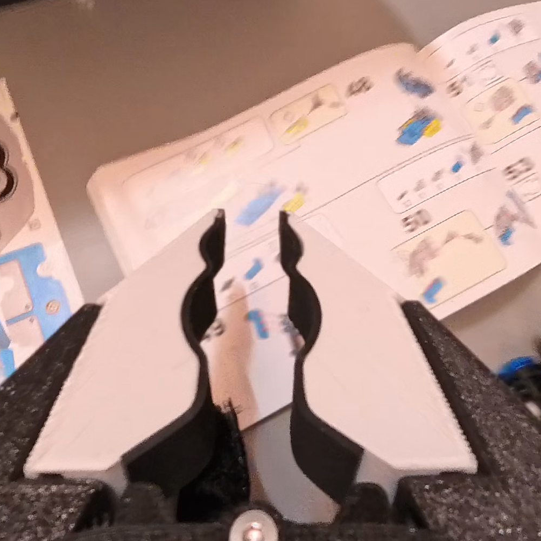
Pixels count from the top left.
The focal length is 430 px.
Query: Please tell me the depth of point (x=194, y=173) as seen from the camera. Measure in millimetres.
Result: 200 mm or so.
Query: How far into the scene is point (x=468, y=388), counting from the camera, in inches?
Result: It's roughly 3.0 in from the lens.
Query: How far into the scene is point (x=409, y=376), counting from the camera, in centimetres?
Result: Estimated at 7.9 cm.
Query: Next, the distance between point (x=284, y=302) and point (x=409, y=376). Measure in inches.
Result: It's about 4.4 in.
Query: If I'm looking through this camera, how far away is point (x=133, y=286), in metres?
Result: Somewhere near 0.098 m.
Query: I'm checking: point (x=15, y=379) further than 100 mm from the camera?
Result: No
